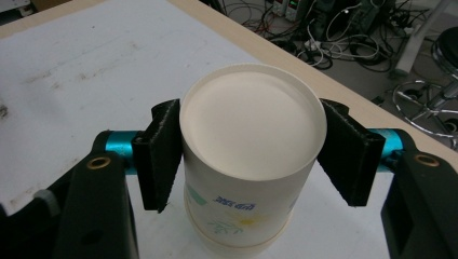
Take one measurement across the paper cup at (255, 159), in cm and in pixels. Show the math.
Physical size ≈ 5.0 cm
Edges: (184, 164), (316, 155)
Size in pixels = √((316 − 184)² + (164 − 155)²) = 132 px
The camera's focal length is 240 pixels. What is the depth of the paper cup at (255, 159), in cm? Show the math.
Distance from the camera = focal length × physical size ÷ size in pixels = 240 × 5.0 ÷ 132 = 9.1 cm
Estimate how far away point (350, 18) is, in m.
1.421
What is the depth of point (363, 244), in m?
0.232
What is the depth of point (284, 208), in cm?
10.1
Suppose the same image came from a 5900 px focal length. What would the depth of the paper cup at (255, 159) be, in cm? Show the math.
Distance from the camera = focal length × physical size ÷ size in pixels = 5900 × 5.0 ÷ 132 = 223.5 cm
